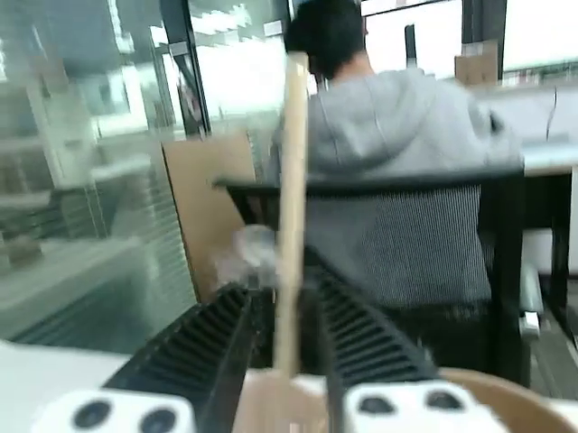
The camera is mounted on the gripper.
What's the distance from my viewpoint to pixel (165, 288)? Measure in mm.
1151
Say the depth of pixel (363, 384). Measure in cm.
8.1
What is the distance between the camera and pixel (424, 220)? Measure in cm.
63.3
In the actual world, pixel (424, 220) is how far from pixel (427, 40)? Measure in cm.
221.3
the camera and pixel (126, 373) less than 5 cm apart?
no
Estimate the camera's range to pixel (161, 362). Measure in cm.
8.9
